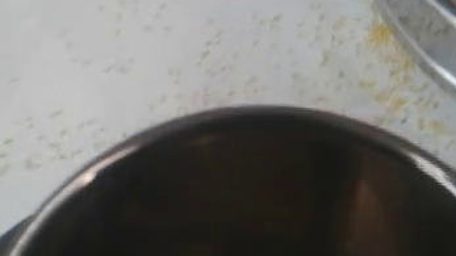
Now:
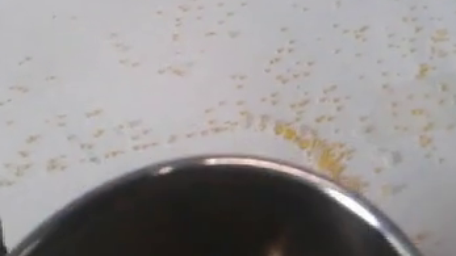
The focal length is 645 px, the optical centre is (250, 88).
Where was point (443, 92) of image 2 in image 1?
[340, 79]
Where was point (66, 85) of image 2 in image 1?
[28, 88]
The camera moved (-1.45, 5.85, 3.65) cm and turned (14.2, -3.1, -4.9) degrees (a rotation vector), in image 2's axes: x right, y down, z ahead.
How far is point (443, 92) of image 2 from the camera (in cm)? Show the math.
Match in image 1: (340, 79)
Lens distortion: small
Without the rotation = (340, 79) rotated by (-14.2, 3.1, 4.9) degrees = (373, 252)
Disparity in y = 252 - 92 = 160 px
Pixels from centre = 252 - 88 = 164 px
Depth = (focal length · move down - pixels from centre · move ahead) / disparity = (645 · 5.85 - 164 · 3.65) / 160 = (3773.25 - 598.6) / 160 = 3174.65 / 160 = 19.8 cm
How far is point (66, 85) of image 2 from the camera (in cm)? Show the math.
Match in image 1: (28, 88)
Lens distortion: small
Without the rotation = (28, 88) rotated by (-14.2, 3.1, 4.9) degrees = (55, 232)
Disparity in y = 232 - 85 = 147 px
Pixels from centre = 232 - 88 = 144 px
Depth = (focal length · move down - pixels from centre · move ahead) / disparity = (645 · 5.85 - 144 · 3.65) / 147 = (3773.25 - 525.6) / 147 = 3247.65 / 147 = 22.1 cm
